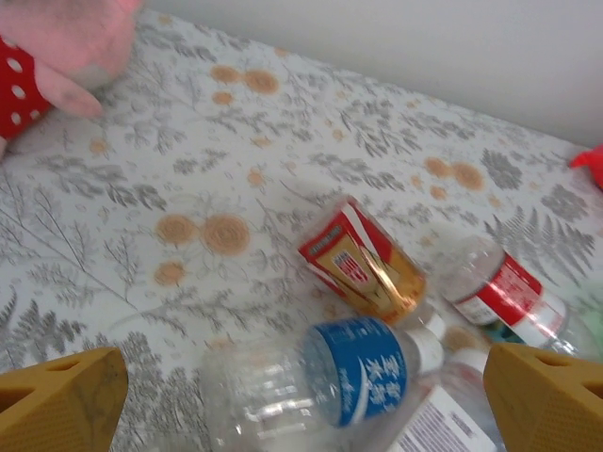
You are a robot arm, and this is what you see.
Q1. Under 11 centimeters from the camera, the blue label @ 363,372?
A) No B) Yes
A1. A) No

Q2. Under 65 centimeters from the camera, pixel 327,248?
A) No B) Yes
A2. B) Yes

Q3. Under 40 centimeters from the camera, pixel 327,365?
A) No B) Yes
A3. B) Yes

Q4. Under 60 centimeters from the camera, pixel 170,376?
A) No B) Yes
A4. B) Yes

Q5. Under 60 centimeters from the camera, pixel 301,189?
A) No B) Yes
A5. B) Yes

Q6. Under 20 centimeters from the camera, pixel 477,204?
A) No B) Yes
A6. A) No

